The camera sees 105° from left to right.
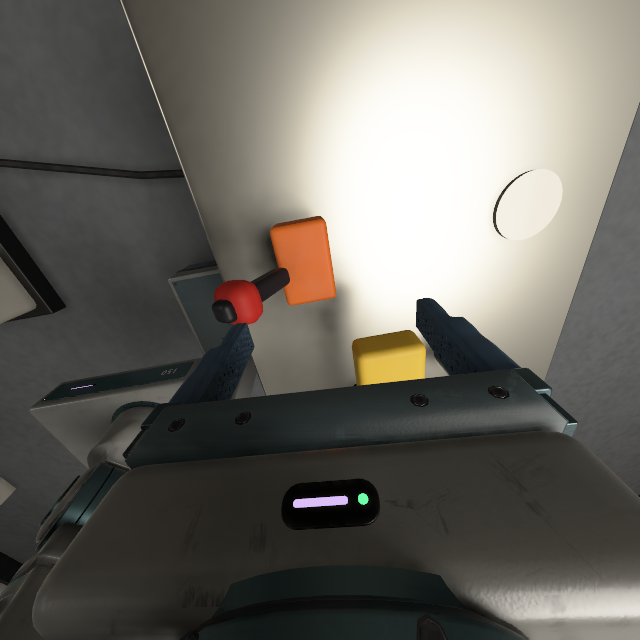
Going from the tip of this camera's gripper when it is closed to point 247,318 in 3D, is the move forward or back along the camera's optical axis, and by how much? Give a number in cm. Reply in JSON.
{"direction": "forward", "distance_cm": 9.2}

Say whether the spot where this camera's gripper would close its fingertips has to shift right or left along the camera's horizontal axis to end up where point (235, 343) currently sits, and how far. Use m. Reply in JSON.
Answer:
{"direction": "left", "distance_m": 0.057}

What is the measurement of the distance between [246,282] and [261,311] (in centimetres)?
3.5

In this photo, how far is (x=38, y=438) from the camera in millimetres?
1759

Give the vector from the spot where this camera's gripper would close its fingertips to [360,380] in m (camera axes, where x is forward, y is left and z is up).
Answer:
(0.160, -0.046, -0.078)

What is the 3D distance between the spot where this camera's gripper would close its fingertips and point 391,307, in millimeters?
361

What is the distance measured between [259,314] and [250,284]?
1.31 inches

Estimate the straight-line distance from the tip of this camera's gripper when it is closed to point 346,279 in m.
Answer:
0.313

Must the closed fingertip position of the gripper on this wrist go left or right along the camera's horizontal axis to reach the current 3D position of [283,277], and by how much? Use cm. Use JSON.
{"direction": "left", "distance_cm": 5.5}

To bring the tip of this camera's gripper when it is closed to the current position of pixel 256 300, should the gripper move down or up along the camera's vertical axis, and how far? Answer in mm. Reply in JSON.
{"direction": "up", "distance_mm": 23}

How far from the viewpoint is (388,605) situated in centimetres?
3.1

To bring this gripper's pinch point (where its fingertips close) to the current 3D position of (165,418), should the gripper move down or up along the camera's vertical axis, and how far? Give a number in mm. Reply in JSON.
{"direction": "down", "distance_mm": 28}

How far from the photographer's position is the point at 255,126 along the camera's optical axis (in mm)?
350

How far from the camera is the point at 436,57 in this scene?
0.328m

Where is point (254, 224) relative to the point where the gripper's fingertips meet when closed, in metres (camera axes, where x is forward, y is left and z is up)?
(0.245, 0.117, 0.163)

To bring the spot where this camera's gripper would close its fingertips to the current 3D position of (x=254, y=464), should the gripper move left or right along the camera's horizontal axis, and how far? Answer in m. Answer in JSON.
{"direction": "left", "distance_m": 0.023}

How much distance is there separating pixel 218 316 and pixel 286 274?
4.33 inches

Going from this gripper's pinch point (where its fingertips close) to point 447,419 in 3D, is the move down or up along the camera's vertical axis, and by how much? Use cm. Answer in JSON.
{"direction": "down", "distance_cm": 2.2}

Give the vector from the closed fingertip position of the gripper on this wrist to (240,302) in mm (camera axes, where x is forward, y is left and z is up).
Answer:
(82, 88, 20)

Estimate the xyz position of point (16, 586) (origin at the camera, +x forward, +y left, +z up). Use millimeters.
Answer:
(272, 338, -297)
